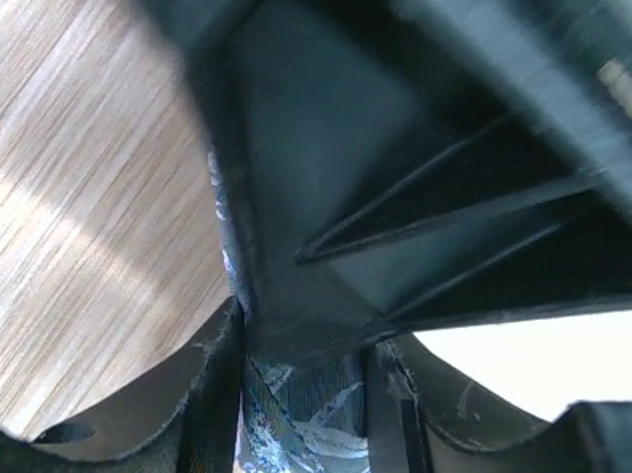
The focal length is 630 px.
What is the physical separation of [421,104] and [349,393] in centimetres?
7.6

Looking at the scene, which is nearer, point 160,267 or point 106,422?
point 106,422

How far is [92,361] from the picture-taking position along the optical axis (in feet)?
0.490

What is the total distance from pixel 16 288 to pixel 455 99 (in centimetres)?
11.5

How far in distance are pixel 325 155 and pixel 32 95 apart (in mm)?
92

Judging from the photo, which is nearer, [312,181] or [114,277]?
[312,181]

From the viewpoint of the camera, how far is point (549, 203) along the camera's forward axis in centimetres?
8.4

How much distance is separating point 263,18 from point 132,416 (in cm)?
5.1

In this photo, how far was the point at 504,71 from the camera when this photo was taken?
52 millimetres

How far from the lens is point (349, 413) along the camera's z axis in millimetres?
133

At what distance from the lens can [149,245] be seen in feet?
0.487

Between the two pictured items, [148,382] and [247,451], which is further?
[247,451]

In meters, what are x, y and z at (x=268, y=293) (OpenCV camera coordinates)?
(-0.008, 0.009, 0.105)

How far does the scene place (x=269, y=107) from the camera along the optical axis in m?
0.075

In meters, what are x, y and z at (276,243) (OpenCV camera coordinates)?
(-0.006, 0.001, 0.095)

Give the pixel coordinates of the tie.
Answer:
(306, 433)

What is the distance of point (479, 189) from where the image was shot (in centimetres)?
7.4

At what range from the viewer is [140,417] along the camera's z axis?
7.9 centimetres
